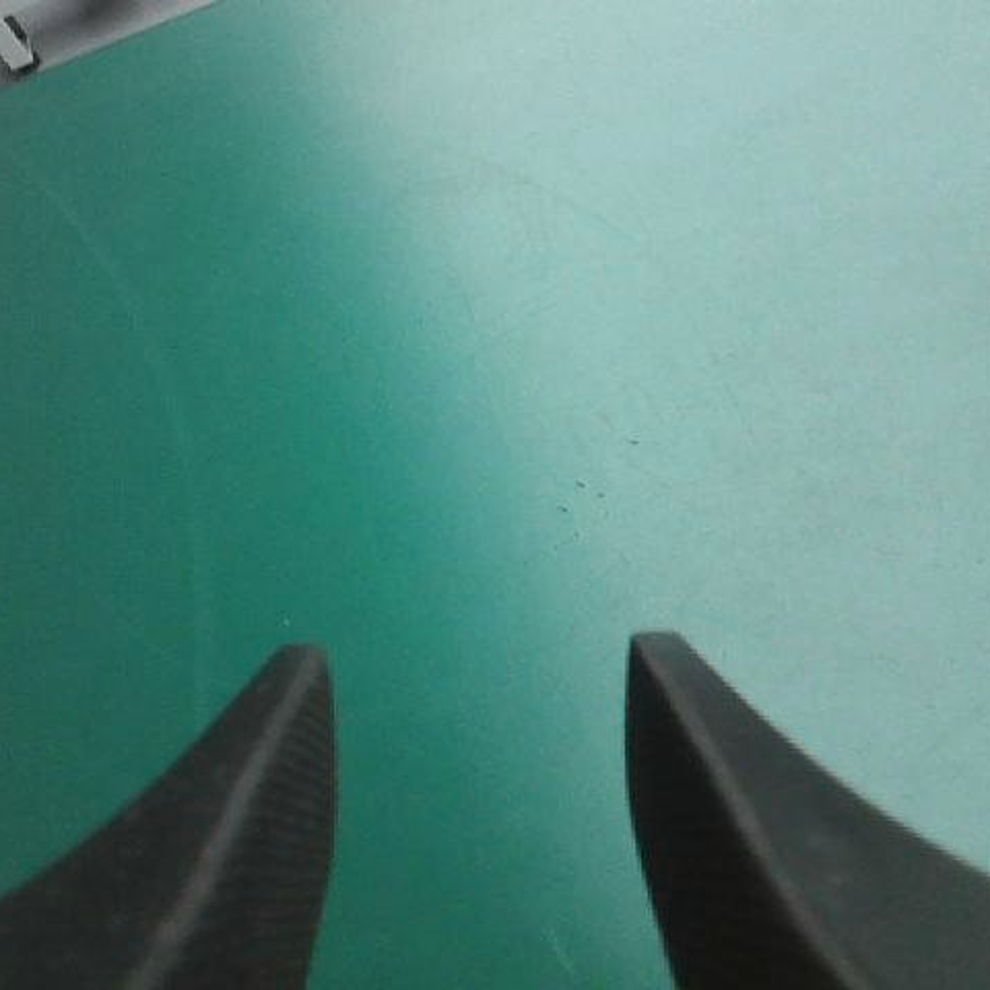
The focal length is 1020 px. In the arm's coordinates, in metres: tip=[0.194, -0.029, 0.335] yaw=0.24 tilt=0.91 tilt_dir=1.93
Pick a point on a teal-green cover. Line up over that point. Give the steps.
Teal-green cover: pixel (702, 289)
Where the gripper would land: (604, 932)
Error right in the picture ~ 0.069 m
Error up in the picture ~ 0.257 m
Picture right, in the arm's axes = (cos(yaw), sin(yaw)) = (cos(0.24), sin(0.24)) = (0.971, 0.238)
Picture up, in the arm's axes = (-sin(yaw), cos(yaw)) = (-0.238, 0.971)
Move = error right * picture right + error up * picture up = 0.069 * (0.971, 0.238) + 0.257 * (-0.238, 0.971) = (0.006, 0.266) m
Target = tip + move = (0.194, -0.029) + (0.006, 0.266) = (0.200, 0.237) m
Length of the move = sqrt(0.006**2 + 0.266**2) = 0.266 m
Lined up before moving (within 0.02 m)? 0.266 >= 0.02, so no
